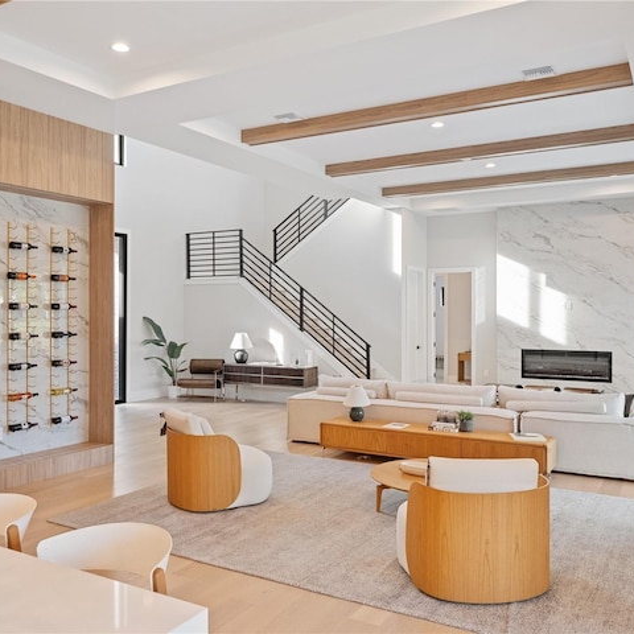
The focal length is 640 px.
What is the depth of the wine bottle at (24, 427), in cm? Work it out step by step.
Endpoints: (7, 428), (38, 423)
True size ≈ 29.3 cm
Size in the image = √((38 − 7)² + (428 − 423)²) = 31 px
Depth = focal length × true size ÷ size in the image = 640 × 29.3 ÷ 31 = 604.9 cm
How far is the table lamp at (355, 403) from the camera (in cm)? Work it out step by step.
Endpoints: (357, 385), (357, 422)
True size ≈ 38.1 cm
Size in the image = 422 − 385 = 37 px
Depth = focal length × true size ÷ size in the image = 640 × 38.1 ÷ 37 = 659.0 cm
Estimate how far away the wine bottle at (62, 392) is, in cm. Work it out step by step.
Endpoints: (49, 392), (77, 390)
True size ≈ 28.2 cm
Size in the image = √((77 − 49)² + (392 − 390)²) = 28 px
Depth = focal length × true size ÷ size in the image = 640 × 28.2 ÷ 28 = 644.6 cm
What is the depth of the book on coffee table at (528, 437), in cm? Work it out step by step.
Endpoints: (511, 436), (545, 438)
True size ≈ 30.6 cm
Size in the image = √((545 − 511)² + (438 − 436)²) = 34 px
Depth = focal length × true size ÷ size in the image = 640 × 30.6 ÷ 34 = 576.0 cm
